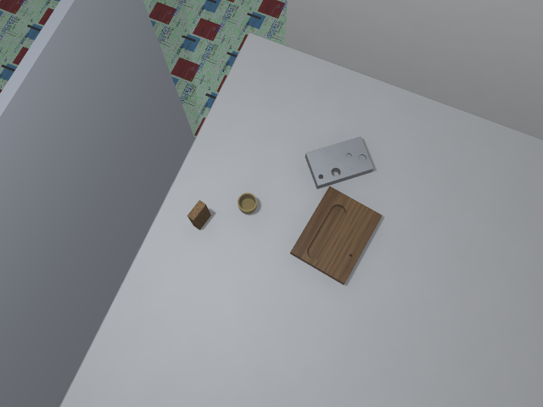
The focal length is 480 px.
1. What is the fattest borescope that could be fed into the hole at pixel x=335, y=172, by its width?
0.6 inches
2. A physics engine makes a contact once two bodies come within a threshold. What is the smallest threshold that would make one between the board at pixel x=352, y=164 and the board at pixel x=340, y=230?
0.2 inches
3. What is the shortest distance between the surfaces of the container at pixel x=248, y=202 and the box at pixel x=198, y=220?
1.8 inches
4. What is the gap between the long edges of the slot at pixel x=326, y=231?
1.0 inches
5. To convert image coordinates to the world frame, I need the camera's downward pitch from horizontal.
74 deg
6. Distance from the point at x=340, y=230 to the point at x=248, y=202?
6.0 inches
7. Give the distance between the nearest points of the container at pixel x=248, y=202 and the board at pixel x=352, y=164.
4.0 inches
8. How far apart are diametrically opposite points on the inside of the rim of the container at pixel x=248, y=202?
1.0 inches
